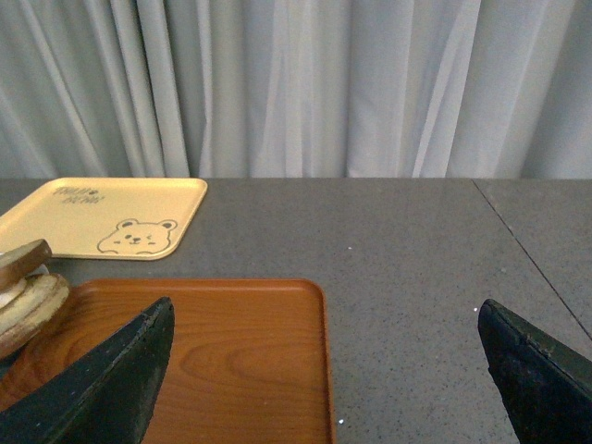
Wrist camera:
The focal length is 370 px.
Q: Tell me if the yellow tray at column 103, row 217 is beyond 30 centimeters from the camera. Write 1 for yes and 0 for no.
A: 1
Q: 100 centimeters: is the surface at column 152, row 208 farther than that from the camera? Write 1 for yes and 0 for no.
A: 0
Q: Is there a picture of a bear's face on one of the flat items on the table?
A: Yes, one of the flat items has a bear's face on it.
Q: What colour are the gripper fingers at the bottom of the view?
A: The gripper fingers are black.
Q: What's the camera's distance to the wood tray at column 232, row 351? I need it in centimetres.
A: 37.2 centimeters
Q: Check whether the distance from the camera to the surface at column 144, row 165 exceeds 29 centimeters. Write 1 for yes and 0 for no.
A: 1
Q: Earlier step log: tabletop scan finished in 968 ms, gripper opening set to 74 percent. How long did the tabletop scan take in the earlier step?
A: The tabletop scan took 968 ms.
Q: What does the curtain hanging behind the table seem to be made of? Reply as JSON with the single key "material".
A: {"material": "fabric"}
